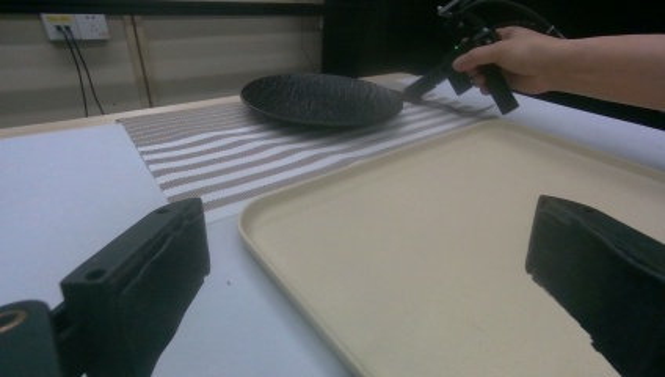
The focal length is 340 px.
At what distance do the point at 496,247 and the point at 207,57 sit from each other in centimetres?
153.0

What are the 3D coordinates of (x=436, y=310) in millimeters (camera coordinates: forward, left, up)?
(189, -58, -67)

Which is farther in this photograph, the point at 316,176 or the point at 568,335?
the point at 316,176

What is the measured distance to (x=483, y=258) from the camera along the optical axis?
22.7 cm

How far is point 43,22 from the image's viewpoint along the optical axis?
1.070 meters

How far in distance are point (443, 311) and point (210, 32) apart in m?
1.565

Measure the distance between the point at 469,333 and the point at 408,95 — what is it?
0.402 m

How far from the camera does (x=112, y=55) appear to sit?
48.92 inches

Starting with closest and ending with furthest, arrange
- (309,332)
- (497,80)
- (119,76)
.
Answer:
(309,332)
(497,80)
(119,76)

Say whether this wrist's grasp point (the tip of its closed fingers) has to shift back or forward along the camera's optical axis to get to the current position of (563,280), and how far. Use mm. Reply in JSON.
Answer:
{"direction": "back", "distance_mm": 35}

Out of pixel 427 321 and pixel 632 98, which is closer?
pixel 427 321

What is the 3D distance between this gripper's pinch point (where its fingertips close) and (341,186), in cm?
17.8

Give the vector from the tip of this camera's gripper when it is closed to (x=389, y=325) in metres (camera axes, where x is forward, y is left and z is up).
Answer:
(0.064, -0.020, -0.064)

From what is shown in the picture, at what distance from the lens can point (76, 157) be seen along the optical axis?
31.2 centimetres

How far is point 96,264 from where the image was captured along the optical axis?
60 millimetres

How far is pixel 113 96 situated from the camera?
4.243 ft

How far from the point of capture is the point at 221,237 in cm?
23.2

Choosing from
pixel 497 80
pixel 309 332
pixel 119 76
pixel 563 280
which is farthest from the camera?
pixel 119 76

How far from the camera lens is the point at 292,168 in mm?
319

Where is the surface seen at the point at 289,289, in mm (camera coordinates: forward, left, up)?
(184, 23, -54)

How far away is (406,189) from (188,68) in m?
1.428

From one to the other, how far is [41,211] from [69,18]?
1.226 metres

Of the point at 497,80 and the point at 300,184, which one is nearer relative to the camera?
the point at 300,184

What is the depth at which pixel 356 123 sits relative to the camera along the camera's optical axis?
386 millimetres

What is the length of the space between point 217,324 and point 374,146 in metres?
0.252

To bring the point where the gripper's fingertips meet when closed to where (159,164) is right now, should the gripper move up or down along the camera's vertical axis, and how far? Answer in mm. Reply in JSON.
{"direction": "up", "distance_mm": 30}

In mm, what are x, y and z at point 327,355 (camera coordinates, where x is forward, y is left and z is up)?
(164, 3, -81)
